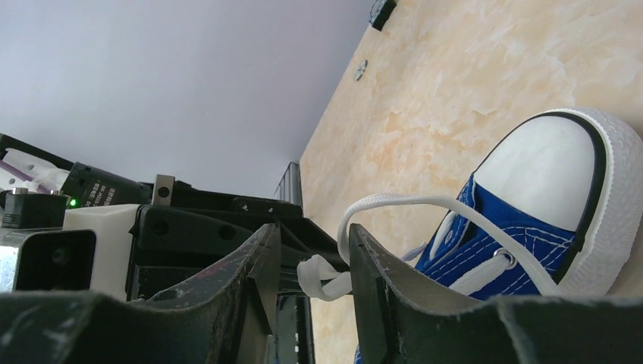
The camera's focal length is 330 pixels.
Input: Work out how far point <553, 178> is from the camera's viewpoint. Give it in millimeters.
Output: About 140 mm.
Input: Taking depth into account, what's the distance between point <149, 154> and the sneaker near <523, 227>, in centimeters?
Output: About 84.0 cm.
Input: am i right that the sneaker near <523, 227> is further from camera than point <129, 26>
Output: No
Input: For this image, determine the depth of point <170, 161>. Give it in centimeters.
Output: Roughly 81.8 cm.
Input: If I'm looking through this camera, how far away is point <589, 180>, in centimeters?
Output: It's roughly 13.3 cm from the lens.
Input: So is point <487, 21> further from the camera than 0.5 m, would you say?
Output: No
